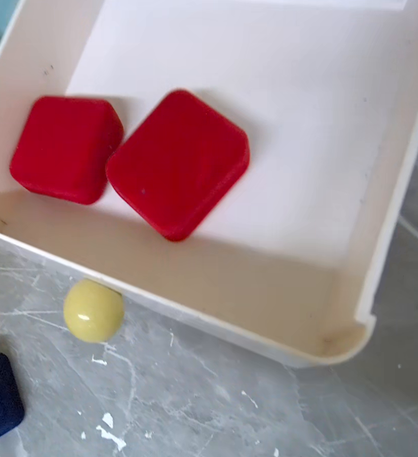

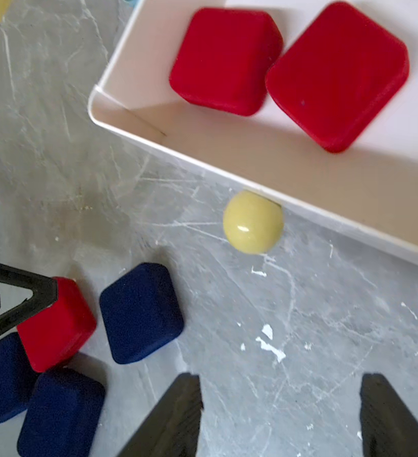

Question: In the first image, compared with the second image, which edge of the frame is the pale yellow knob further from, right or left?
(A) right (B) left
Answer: (A)

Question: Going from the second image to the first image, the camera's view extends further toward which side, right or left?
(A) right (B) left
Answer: (A)

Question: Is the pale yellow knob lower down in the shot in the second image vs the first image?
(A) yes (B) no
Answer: (B)

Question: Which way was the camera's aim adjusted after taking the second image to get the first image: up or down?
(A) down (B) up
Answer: (B)

